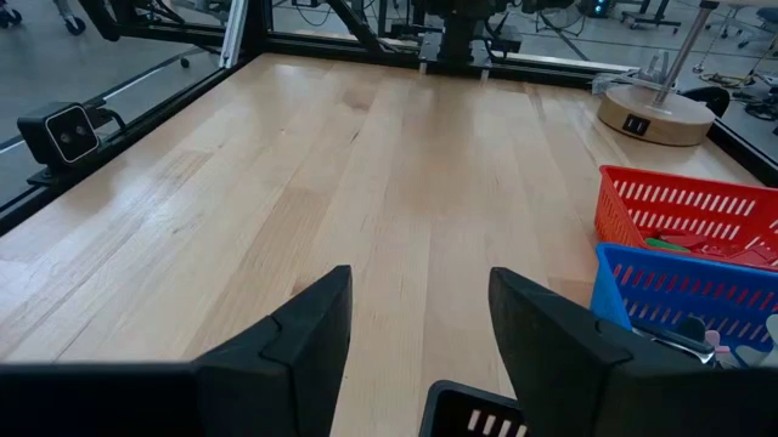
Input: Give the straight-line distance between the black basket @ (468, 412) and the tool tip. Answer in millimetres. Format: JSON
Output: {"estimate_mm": 94}
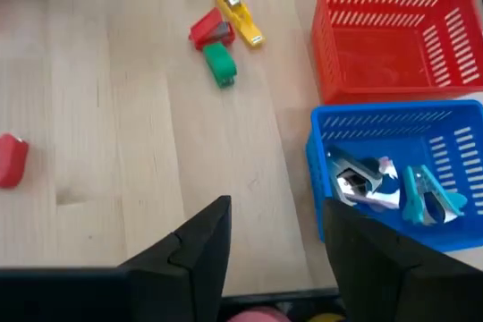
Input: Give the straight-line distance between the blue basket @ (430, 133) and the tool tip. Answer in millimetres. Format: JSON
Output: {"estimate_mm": 238}
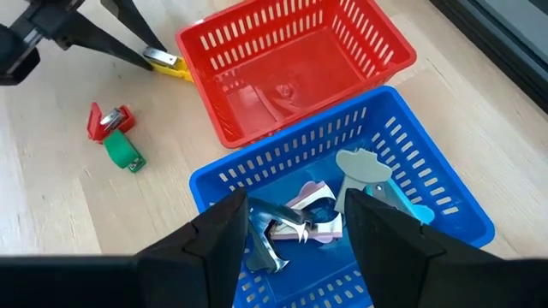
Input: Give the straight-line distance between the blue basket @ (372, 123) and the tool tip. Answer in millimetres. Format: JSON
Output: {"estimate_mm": 139}
